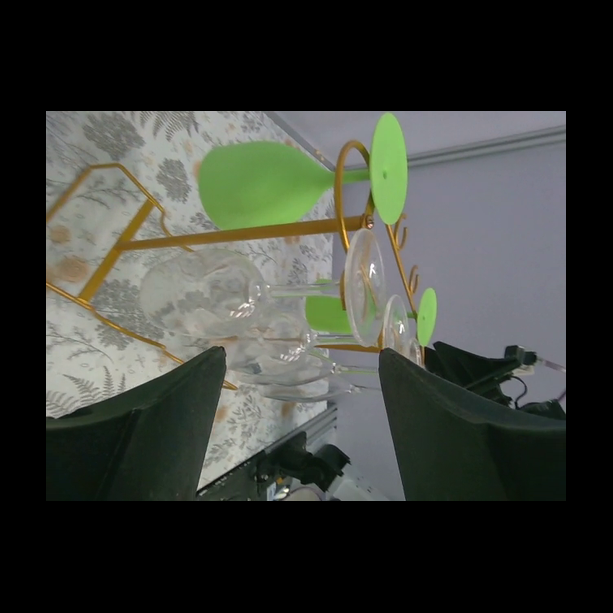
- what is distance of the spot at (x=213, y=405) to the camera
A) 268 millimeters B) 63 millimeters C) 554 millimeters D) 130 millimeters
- D
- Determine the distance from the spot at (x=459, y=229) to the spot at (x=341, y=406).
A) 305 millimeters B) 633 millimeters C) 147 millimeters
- B
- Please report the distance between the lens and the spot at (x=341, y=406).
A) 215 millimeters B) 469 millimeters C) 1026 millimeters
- C
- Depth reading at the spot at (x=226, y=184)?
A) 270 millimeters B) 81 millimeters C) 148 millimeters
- A
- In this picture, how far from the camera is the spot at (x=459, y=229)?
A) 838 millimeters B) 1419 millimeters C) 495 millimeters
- A
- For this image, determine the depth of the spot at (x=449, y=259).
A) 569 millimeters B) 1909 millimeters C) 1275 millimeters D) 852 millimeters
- D
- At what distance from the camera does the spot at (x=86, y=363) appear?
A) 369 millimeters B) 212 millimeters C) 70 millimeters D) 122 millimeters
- A
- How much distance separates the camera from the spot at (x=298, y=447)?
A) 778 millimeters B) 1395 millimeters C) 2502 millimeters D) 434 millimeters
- A
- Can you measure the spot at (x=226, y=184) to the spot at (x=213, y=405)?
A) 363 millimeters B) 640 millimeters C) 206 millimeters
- C
